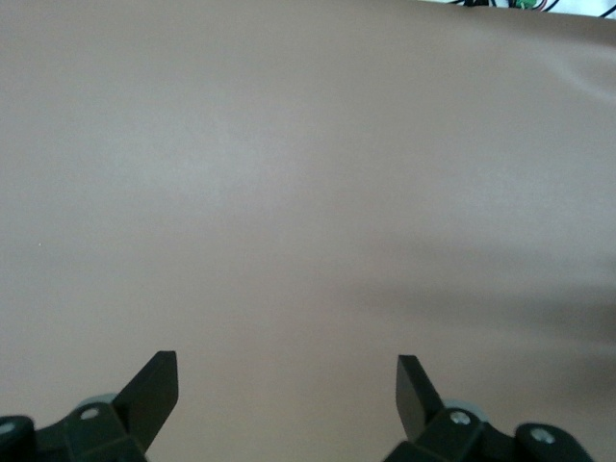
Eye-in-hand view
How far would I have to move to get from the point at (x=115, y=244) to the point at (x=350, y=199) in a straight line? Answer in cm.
About 42.8 cm apart.
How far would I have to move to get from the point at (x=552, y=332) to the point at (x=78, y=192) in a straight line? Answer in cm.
About 88.0 cm apart.
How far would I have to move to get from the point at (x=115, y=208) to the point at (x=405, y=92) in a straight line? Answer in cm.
About 54.6 cm apart.
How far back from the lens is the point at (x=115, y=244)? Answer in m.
Its depth is about 0.665 m.
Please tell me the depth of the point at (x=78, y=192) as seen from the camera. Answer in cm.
It's 65.9 cm away.
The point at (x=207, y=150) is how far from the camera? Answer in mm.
About 648 mm.
